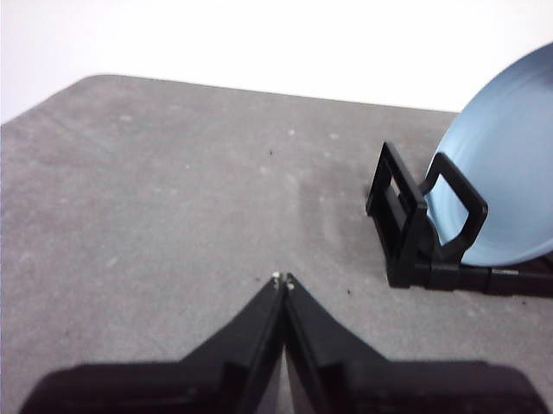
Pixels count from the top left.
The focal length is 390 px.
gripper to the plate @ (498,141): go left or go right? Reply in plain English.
To reach the plate, the hand has to go right.

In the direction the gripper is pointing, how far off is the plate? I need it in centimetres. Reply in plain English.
The gripper's remaining advance to be level with the plate is 26.1cm.

